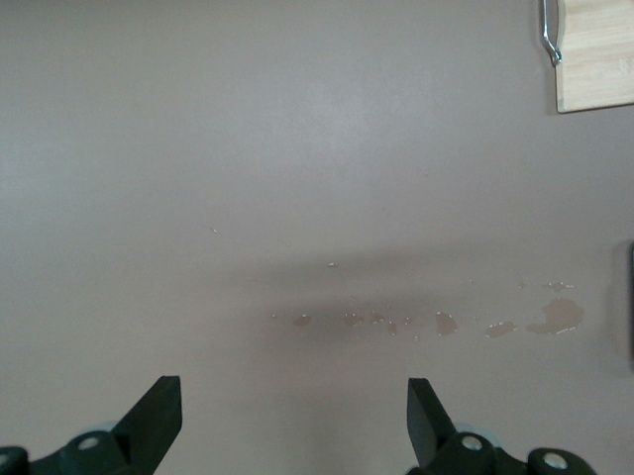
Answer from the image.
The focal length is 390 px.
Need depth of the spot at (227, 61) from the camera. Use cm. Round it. Approximately 52 cm
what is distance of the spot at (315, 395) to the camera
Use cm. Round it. Approximately 59 cm
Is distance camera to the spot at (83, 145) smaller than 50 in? Yes
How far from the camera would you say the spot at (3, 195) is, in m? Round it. Approximately 0.57 m
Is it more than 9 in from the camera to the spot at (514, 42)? Yes
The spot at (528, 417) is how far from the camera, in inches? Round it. Approximately 22 in
